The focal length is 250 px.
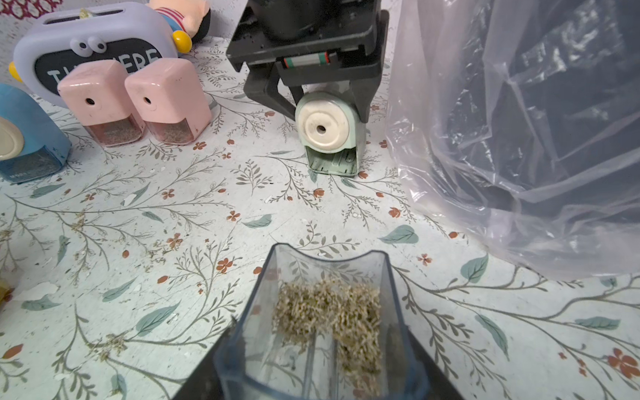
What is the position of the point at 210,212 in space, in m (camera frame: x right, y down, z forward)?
(-0.111, 0.012, 0.254)

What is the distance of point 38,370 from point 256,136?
0.895ft

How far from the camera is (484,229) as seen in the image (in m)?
0.200

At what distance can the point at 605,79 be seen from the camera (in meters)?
0.117

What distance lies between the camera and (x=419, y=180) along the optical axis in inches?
9.00

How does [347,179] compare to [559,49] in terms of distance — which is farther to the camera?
[347,179]

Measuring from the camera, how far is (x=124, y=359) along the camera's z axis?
6.75 inches

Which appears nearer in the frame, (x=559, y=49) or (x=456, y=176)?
(x=559, y=49)

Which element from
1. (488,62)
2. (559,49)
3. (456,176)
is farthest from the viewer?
(456,176)

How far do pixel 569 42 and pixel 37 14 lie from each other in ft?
2.590

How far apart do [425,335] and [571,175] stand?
0.125 m

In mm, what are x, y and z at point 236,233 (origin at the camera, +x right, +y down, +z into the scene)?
(-79, 29, 236)

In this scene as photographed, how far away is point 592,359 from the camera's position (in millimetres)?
165

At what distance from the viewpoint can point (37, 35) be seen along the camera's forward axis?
325mm

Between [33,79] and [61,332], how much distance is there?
0.356 metres

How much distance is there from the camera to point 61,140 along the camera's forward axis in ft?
1.018

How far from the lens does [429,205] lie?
229 millimetres

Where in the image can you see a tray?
(322,350)
